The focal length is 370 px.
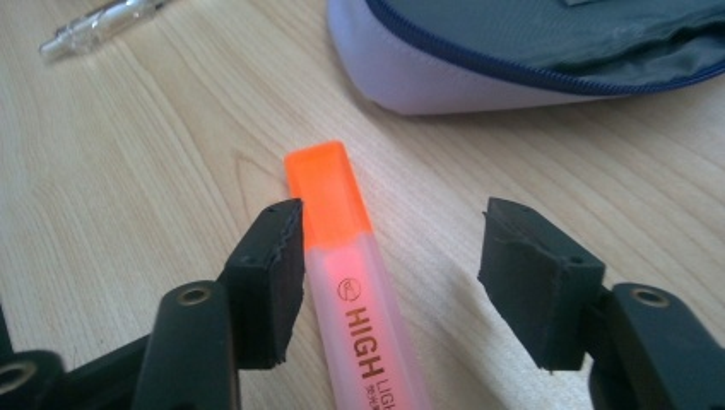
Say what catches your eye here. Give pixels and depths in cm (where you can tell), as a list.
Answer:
- open pencil case (530,58)
- orange highlighter (356,289): 11.0 cm

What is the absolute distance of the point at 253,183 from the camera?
0.482 feet

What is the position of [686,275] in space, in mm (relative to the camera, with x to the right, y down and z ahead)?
(104, 23, 118)

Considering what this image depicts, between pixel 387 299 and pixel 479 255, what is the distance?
0.124ft

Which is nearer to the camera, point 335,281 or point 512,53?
point 335,281

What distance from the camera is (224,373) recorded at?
49 millimetres

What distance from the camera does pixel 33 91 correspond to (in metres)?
0.183

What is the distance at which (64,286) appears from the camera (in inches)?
5.24

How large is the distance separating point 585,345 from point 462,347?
50 mm

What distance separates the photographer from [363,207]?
0.417 feet

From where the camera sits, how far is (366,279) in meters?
0.112

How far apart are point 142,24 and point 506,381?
9.43 inches

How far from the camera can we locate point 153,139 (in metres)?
0.162

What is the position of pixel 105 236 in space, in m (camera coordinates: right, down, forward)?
(-0.098, 0.012, 0.141)

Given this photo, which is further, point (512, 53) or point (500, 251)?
point (512, 53)

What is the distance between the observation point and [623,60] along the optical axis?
14.5cm

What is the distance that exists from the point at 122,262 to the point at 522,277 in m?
0.135

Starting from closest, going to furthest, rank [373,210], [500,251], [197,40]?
1. [500,251]
2. [373,210]
3. [197,40]
